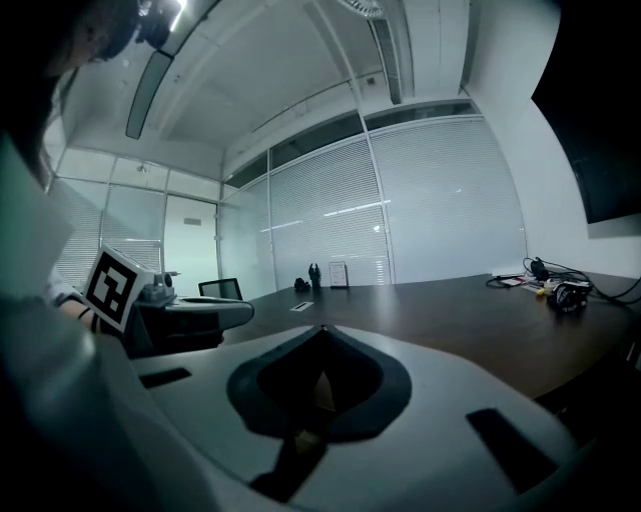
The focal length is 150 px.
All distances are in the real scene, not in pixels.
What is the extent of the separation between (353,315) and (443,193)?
4.091 feet

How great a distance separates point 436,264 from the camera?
42.42 inches

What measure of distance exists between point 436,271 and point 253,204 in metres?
2.311

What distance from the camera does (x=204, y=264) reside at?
2.236 metres

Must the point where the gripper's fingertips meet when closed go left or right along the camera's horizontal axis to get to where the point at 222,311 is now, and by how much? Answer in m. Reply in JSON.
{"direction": "left", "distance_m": 0.103}

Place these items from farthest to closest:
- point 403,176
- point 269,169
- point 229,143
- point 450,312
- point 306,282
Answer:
point 229,143 > point 269,169 > point 306,282 > point 403,176 > point 450,312

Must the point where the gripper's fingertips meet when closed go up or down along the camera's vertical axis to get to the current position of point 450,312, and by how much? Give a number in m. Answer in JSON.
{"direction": "down", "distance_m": 0.199}

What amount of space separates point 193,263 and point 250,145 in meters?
2.207

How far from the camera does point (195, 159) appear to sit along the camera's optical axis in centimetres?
198.6

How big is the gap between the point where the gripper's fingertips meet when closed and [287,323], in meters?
0.652

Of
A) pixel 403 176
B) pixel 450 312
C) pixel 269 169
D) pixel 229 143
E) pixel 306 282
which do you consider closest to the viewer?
pixel 450 312

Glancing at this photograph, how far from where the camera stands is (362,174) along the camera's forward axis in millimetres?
1353

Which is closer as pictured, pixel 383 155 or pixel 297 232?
pixel 383 155

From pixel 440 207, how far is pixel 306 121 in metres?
1.905

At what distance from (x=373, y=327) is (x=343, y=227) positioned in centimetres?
105.4

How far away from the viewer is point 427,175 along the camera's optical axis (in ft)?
3.563

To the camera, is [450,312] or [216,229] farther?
[216,229]

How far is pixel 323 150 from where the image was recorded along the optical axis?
5.015ft

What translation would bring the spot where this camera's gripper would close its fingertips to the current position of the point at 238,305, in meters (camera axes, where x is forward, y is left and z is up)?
(0.057, 0.093, -0.011)

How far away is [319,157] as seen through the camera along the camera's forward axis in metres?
1.553

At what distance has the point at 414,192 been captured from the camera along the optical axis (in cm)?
114.7

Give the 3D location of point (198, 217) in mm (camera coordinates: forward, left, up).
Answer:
(2168, 2130, 614)

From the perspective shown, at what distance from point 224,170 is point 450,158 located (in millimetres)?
3475

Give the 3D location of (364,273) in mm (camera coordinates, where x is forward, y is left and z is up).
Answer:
(1359, -393, -192)

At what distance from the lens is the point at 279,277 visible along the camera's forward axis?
1803mm

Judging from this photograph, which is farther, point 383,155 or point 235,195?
point 235,195

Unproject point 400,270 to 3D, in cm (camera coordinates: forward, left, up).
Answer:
(121.4, -67.9, -15.4)
